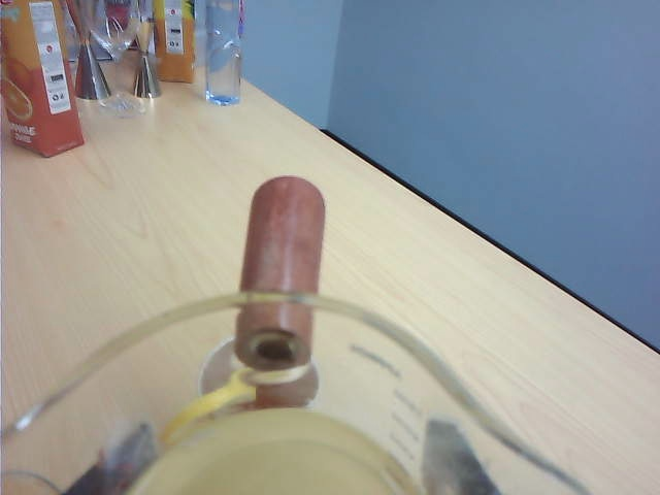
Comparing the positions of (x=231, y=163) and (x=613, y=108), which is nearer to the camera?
(x=231, y=163)

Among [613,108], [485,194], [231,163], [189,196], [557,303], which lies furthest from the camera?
[485,194]

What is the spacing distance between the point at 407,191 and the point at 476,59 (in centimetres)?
125.7

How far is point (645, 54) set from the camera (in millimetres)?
1278

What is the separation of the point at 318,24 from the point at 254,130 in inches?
67.78

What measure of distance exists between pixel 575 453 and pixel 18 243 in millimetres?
557

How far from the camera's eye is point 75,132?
0.653 meters

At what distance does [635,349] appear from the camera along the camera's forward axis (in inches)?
19.51

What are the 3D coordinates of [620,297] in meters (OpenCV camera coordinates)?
(0.907, 0.164, 1.503)

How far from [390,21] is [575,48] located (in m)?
0.877

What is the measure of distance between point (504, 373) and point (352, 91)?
2135 mm

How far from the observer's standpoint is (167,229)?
0.539m

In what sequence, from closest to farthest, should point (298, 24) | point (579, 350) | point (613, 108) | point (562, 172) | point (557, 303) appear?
point (579, 350)
point (557, 303)
point (613, 108)
point (562, 172)
point (298, 24)

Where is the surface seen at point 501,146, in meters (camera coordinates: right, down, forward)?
(0.607, -0.363, 1.724)

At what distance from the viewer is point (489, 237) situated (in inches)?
73.48

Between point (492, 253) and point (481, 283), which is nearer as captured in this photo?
point (481, 283)

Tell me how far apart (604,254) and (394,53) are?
120.4cm

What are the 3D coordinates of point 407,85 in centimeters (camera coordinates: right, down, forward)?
(31.3, -70.0, 204.5)

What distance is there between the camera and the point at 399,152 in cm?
218.7

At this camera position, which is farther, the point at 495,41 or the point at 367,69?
the point at 367,69

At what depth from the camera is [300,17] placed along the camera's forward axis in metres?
2.199

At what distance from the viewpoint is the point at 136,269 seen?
18.83 inches

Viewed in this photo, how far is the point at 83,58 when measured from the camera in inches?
30.40
